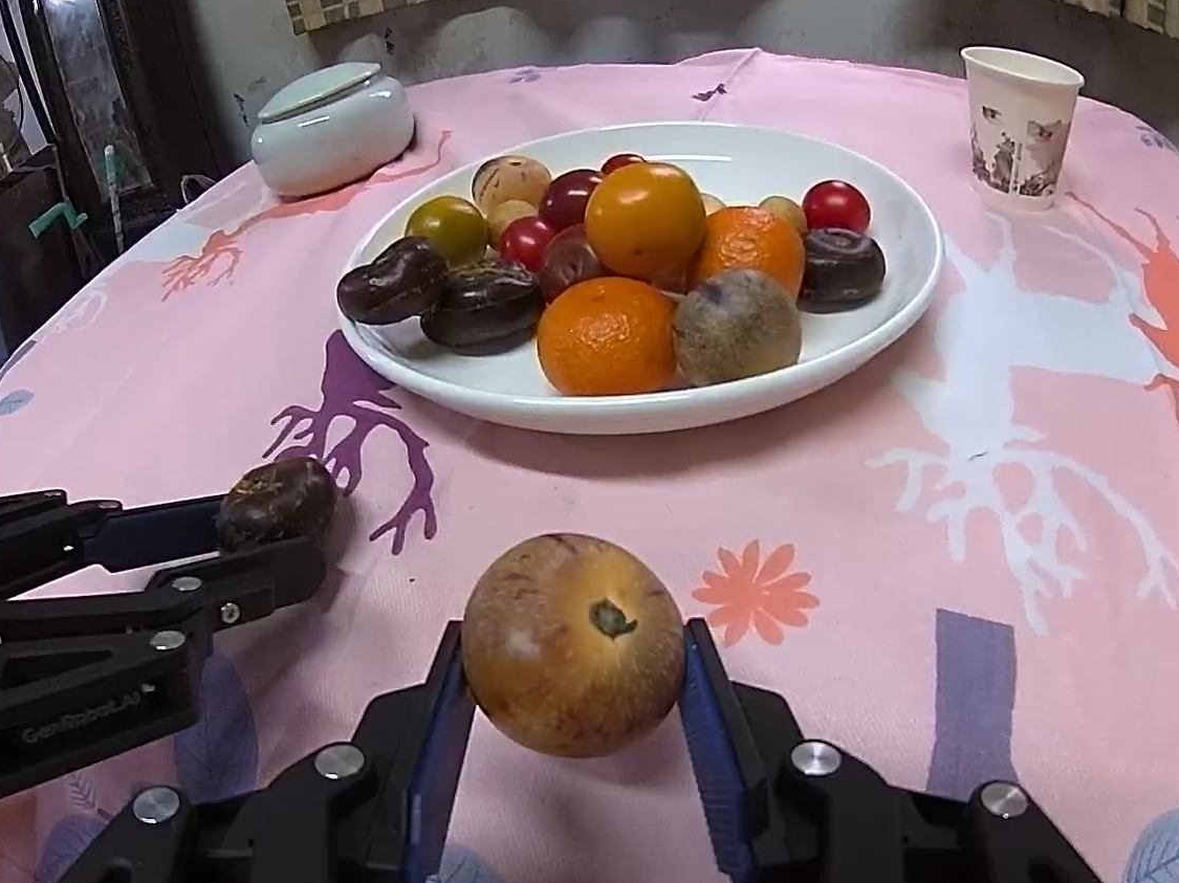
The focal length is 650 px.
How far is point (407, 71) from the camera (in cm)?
104.2
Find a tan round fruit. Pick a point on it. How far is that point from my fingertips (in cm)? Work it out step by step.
Where the fingertips would meet: pixel (585, 653), depth ≈ 12.9 cm
Tan round fruit: pixel (568, 631), depth ≈ 10.1 cm
Forward = object depth − fingertip depth = 10.1 − 12.9 = -2.8 cm
Right of the fingertips ≈ -0.3 cm
Down from the fingertips ≈ -1.2 cm
Distance = √(forward² + right² + down²) = √((-2.8)² + (-0.3)² + (-1.2)²) = 3.1 cm
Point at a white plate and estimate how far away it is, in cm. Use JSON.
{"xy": [732, 162], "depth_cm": 31.4}
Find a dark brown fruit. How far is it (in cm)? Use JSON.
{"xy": [288, 498], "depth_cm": 17.6}
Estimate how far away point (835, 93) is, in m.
0.401
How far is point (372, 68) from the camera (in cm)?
42.3
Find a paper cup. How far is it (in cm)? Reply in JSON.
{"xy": [1022, 101], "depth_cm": 22.8}
